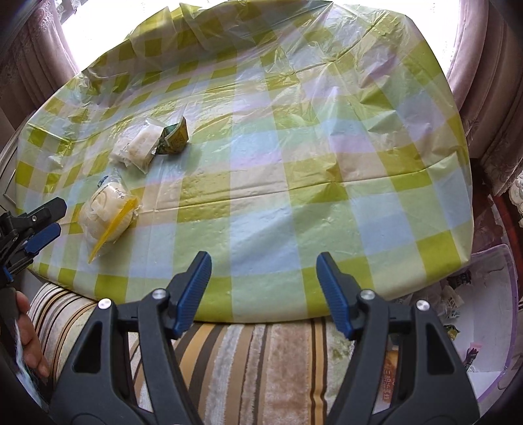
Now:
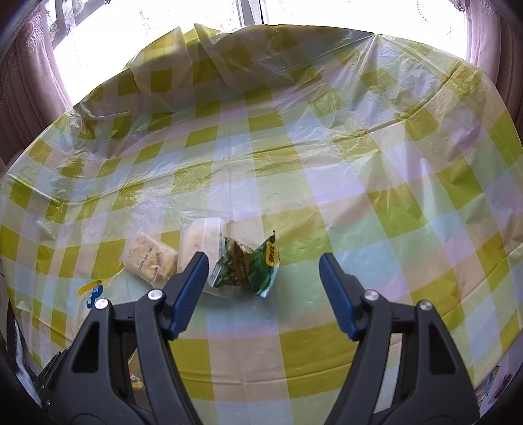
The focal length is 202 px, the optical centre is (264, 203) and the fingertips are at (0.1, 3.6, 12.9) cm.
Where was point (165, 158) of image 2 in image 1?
[150, 101]
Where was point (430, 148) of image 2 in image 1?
[346, 80]
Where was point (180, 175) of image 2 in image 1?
[157, 108]
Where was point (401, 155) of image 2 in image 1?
[315, 84]
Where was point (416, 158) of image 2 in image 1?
[329, 86]
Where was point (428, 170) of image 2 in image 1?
[337, 93]
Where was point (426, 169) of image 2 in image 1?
[335, 93]
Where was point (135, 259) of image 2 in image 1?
[117, 150]
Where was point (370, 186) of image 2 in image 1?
[277, 102]
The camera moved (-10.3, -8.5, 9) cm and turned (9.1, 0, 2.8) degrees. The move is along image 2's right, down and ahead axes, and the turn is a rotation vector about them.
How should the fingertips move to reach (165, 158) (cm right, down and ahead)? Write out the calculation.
In image 1: (150, 101)
Lens distortion: too large to triangulate
Depth ≈ 29.9 cm
Right of the camera ≈ -16.3 cm
Down from the camera ≈ -7.4 cm
From the fingertips = (right, down, depth) − fingertips = (-16.3, -7.4, 29.9) − (0.1, 3.6, 12.9) = (-16.4, -11.0, 17.0) cm
If I closed now, would that point be between the fingertips? no
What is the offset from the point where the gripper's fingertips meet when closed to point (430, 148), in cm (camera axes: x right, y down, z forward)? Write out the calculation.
In image 1: (346, 80)
Lens distortion: too large to triangulate
Depth ≈ 19.5 cm
Right of the camera ≈ 22.5 cm
Down from the camera ≈ -7.4 cm
From the fingertips = (right, down, depth) − fingertips = (22.5, -7.4, 19.5) − (0.1, 3.6, 12.9) = (22.4, -11.0, 6.6) cm
If I closed now, would that point be between the fingertips? no
